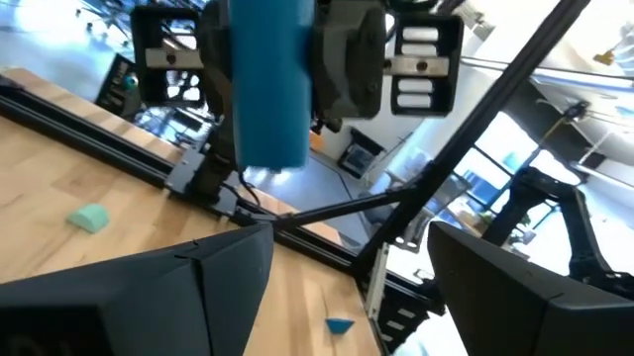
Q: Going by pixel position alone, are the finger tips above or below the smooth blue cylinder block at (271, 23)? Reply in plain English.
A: In the image, the finger tips are below the smooth blue cylinder block at (271, 23).
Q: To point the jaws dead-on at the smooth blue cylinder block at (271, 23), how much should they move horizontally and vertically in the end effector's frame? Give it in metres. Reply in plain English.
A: To center the smooth blue cylinder block at (271, 23) on the tool axis, the gripper moves 0.026 m to the left and 0.068 m up.
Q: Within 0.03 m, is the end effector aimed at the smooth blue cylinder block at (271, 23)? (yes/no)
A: no
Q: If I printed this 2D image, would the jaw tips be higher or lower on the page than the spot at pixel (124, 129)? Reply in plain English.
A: In the 2D image, the jaw tips appear lower than the spot at pixel (124, 129).
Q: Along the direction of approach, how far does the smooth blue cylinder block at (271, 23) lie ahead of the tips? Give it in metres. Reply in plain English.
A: Along where the gripper points, the separation between its tips and the smooth blue cylinder block at (271, 23) is 0.017 m.
